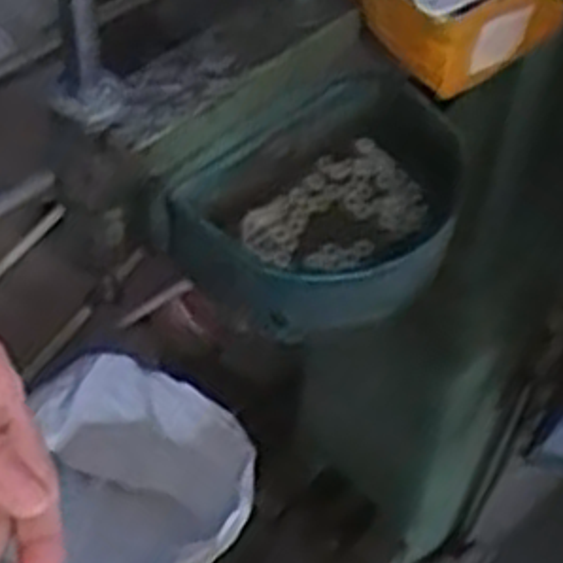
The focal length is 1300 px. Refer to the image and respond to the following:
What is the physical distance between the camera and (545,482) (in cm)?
140.3

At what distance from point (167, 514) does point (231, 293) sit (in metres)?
0.756

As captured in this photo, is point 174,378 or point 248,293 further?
point 174,378

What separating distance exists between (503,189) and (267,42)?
1.042ft

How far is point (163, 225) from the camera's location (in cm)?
66.1

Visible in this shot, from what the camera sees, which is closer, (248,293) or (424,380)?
(248,293)

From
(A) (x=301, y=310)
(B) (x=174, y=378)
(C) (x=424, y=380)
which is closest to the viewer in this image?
(A) (x=301, y=310)

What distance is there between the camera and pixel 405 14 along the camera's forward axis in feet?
2.103

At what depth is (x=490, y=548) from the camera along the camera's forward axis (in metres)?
1.350

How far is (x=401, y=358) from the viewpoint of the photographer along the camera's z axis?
1065 mm

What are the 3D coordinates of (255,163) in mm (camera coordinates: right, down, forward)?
(-14, -64, 703)

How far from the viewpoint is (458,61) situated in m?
0.642

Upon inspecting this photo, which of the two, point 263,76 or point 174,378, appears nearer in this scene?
point 263,76

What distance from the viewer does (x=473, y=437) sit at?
1175 mm

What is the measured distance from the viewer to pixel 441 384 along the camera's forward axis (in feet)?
3.473

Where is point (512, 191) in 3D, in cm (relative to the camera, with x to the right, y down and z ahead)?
(17.0, -6.6, 94.9)

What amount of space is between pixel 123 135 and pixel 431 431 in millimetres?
559

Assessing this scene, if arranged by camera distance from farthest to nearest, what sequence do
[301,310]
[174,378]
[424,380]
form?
[174,378] > [424,380] > [301,310]

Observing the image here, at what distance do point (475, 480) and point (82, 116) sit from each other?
2.521ft

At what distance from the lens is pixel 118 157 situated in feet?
1.950

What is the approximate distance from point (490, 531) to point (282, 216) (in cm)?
72.3

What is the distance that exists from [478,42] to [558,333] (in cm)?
48.6

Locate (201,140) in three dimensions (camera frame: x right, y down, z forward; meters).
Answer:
(-0.040, -0.070, 0.653)
